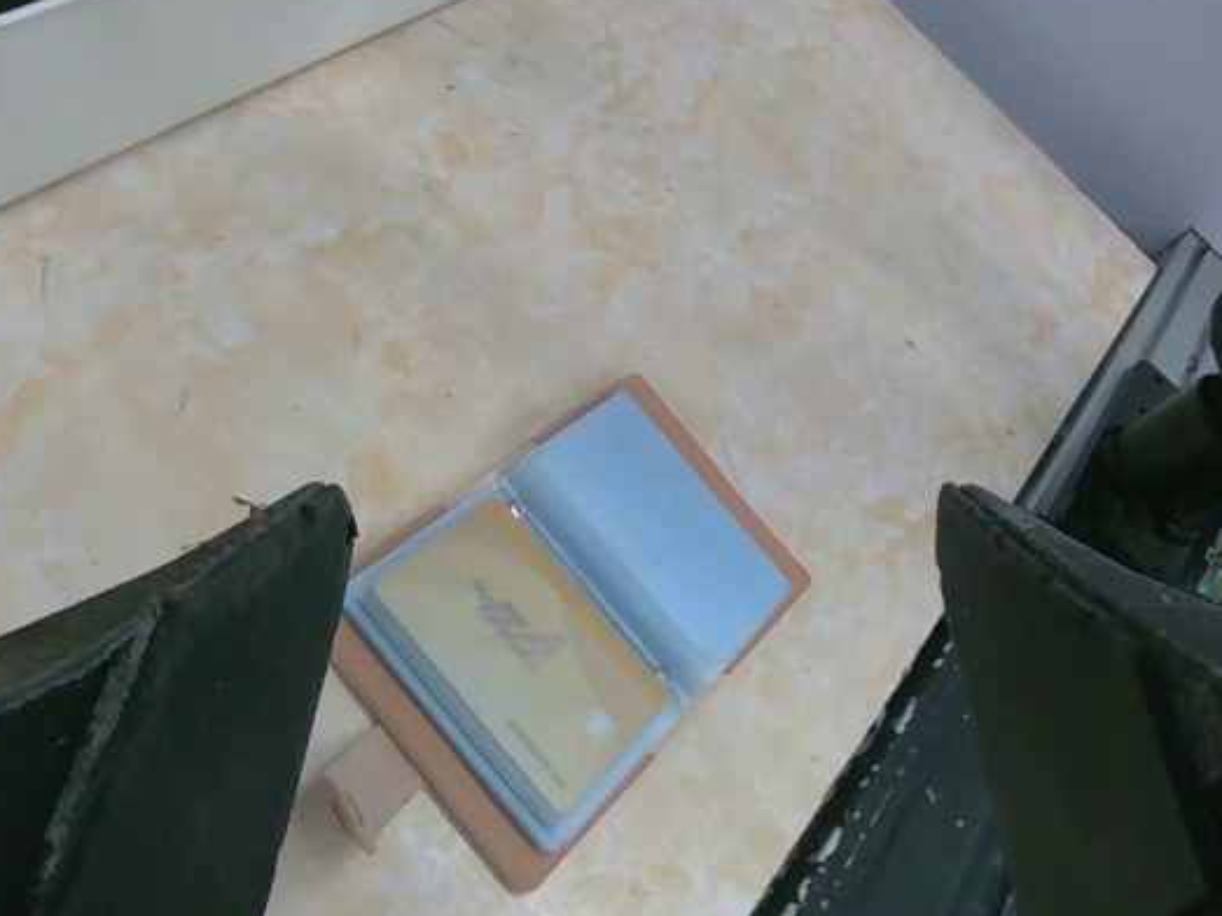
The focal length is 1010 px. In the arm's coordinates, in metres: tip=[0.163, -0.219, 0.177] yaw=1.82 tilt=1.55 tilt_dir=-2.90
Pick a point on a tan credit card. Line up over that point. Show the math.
Tan credit card: pixel (503, 622)
Spot straight below the gripper: (370, 803)
Error right in the picture ≈ 0.030 m
Error up in the picture ≈ 0.055 m
Picture right, in the arm's axes = (cos(yaw), sin(yaw)) = (cos(1.82), sin(1.82)) = (-0.247, 0.969)
Picture up, in the arm's axes = (-sin(yaw), cos(yaw)) = (-0.969, -0.247)
Move = error right × picture right + error up × picture up = 0.030 × (-0.247, 0.969) + 0.055 × (-0.969, -0.247) = (-0.061, 0.015) m
Target = tip + move = (0.163, -0.219) + (-0.061, 0.015) = (0.102, -0.204) m
Distance to move = √((-0.061)² + 0.015²) = 0.063 m
Already lined up (within 0.02 m)? 0.063 ≥ 0.02, so no
